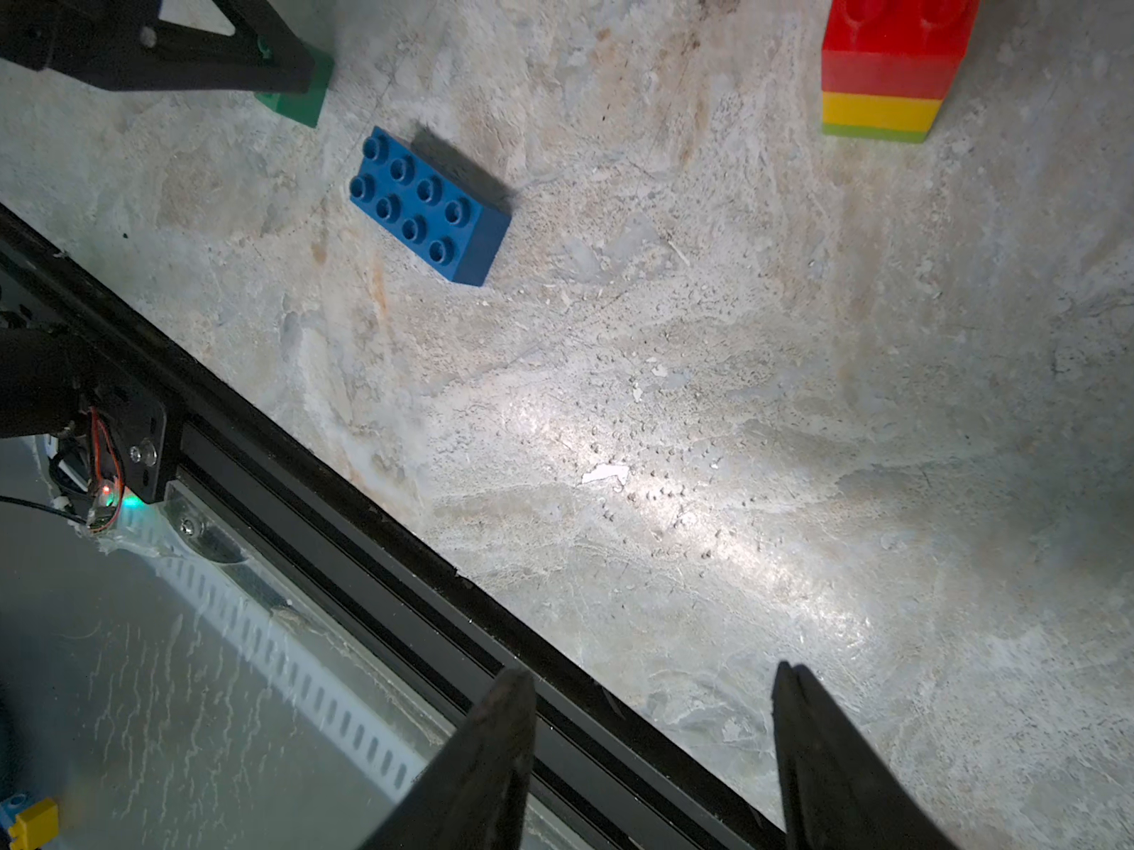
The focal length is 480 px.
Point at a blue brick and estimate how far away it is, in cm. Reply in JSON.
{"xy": [430, 214], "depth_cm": 19.2}
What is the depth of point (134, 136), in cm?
26.7
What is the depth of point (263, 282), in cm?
24.7
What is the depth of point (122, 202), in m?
0.28
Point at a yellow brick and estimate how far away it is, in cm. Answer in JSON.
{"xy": [870, 111], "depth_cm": 13.8}
